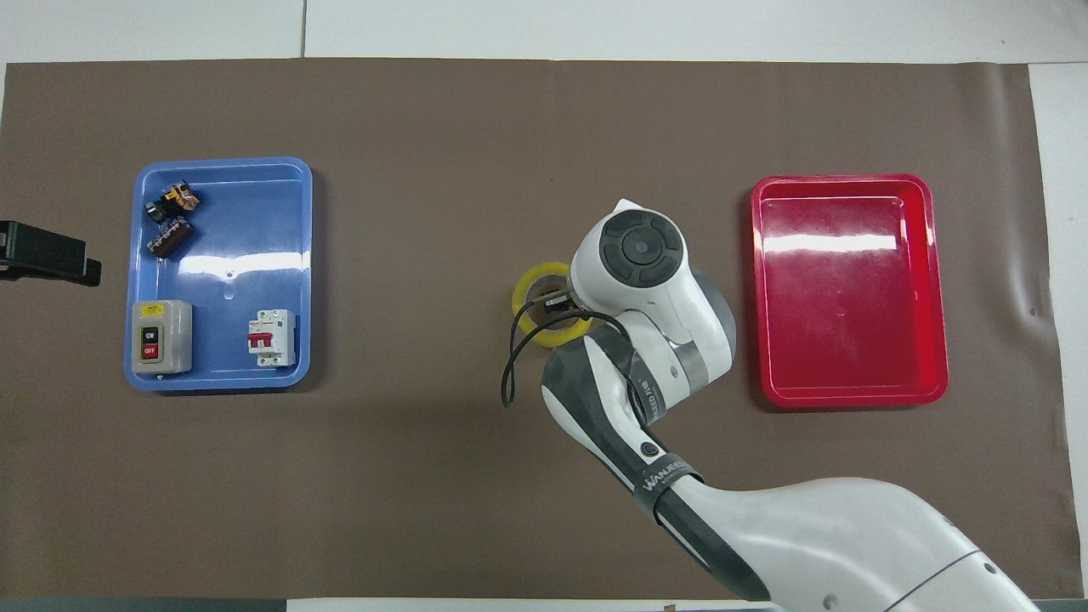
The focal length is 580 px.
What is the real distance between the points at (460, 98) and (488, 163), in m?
0.111
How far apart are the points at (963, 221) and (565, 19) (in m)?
0.680
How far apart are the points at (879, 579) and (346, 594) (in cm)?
71.1
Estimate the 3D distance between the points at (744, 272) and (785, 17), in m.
0.416
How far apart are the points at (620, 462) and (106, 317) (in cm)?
81.3
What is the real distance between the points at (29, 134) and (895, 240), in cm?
131.6
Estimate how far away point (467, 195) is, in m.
0.877
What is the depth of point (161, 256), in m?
0.846
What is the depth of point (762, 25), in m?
0.914
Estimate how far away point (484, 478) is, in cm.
83.6
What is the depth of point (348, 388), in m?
0.845
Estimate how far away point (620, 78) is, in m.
0.890
